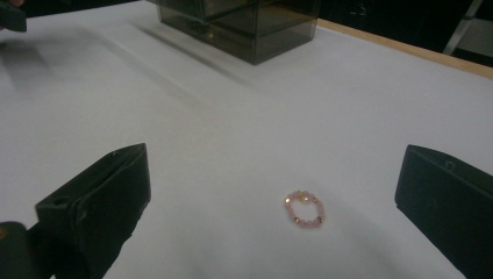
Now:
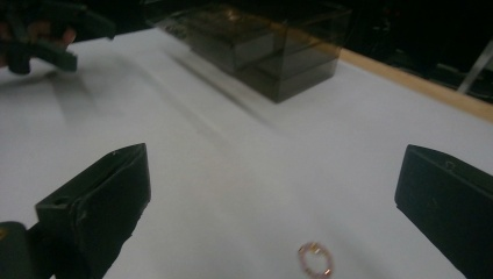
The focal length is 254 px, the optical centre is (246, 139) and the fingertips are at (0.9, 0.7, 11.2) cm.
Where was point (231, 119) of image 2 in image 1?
[206, 81]
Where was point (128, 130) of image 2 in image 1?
[91, 96]
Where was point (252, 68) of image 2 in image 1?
[226, 28]
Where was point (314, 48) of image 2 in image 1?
[291, 3]
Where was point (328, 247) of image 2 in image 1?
[317, 196]
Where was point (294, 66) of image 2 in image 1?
[271, 24]
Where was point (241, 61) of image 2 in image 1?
[211, 9]
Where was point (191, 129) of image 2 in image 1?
[162, 93]
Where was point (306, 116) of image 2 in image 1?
[287, 76]
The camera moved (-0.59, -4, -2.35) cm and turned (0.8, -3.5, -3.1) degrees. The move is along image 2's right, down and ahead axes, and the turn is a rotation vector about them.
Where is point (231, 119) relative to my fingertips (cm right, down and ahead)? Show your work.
Match in image 1: (206, 81)
Lens distortion: small
Corrected for the turn = (206, 81) rotated by (-0.8, 3.5, 3.1) degrees = (225, 83)
Disparity in y = 83 − 119 = -36 px
Pixels from centre = 83 − 139 = -56 px
Depth = (focal length × move down − pixels from centre × move ahead) / disparity = (254 × (-4) − (-56) × (-2.35)) / (-36) = (-1016 − 131.6) / (-36) = -1147.6 / (-36) = 31.9 cm
Right of the camera = (x − centre x) × depth / focal length = (231 − 246) × 31.9 / 254 = -1.9 cm
Down from the camera = (y − centre y) × depth / focal length = (119 − 139) × 31.9 / 254 = -2.5 cm
Offset = (right, down, depth) − fingertips = (-1.9, -2.5, 31.9) − (0.9, 0.7, 11.2) = (-2.8, -3.2, 20.7) cm
If I closed now, would that point be between the fingertips? no
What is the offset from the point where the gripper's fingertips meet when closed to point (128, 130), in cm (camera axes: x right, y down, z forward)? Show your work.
Match in image 1: (91, 96)
Lens distortion: small
Corrected for the turn = (91, 96) rotated by (-0.8, 3.5, 3.1) degrees = (114, 93)
Disparity in y = 93 − 130 = -37 px
Pixels from centre = 93 − 139 = -46 px
Depth = (focal length × move down − pixels from centre × move ahead) / disparity = (254 × (-4) − (-46) × (-2.35)) / (-37) = (-1016 − 108.1) / (-37) = -1124.1 / (-37) = 30.4 cm
Right of the camera = (x − centre x) × depth / focal length = (128 − 246) × 30.4 / 254 = -14.1 cm
Down from the camera = (y − centre y) × depth / focal length = (130 − 139) × 30.4 / 254 = -1.1 cm
Offset = (right, down, depth) − fingertips = (-14.1, -1.1, 30.4) − (0.9, 0.7, 11.2) = (-15.0, -1.8, 19.2) cm
If I closed now, would that point be between the fingertips? no
